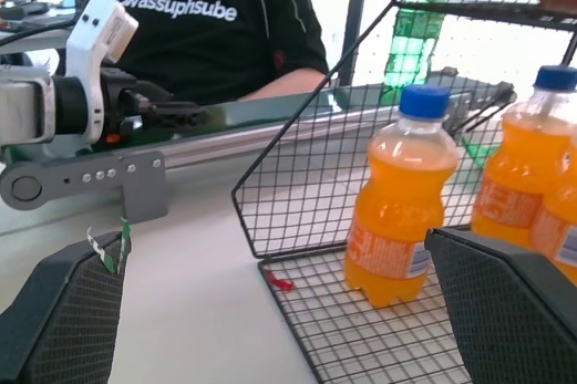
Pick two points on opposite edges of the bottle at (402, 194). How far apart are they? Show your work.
True size ~ 16.9 cm
Edge pixels: (374, 307), (431, 86)
Size in the image = sqrt((431 - 374)**2 + (307 - 86)**2) = 228 px
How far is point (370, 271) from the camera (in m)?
0.33
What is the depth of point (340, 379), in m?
0.29
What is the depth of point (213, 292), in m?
0.36
